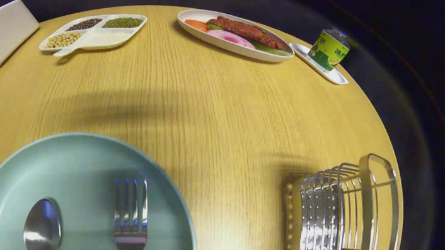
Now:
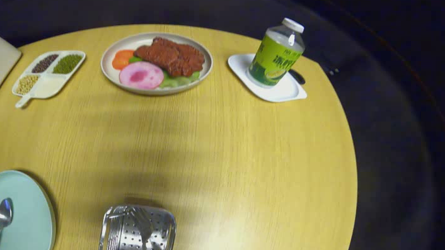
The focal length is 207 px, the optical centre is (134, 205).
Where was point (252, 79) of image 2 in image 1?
[316, 63]
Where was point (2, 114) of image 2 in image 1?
[18, 80]
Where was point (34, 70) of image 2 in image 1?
[71, 29]
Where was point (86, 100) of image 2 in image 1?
[171, 53]
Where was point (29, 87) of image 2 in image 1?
[69, 41]
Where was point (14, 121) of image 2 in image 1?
[45, 79]
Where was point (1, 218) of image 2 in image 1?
[34, 241]
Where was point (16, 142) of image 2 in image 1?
[54, 101]
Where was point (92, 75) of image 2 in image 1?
[164, 34]
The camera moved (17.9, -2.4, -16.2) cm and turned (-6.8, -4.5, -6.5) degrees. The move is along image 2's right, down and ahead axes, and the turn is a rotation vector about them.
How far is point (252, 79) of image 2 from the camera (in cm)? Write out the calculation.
Same point in image 1: (316, 63)
Lens distortion: too large to triangulate
Depth by eye ≈ 25.8 cm
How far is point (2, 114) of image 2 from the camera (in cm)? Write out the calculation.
Same point in image 1: (18, 80)
Lens distortion: too large to triangulate
Depth by eye ≈ 36.3 cm
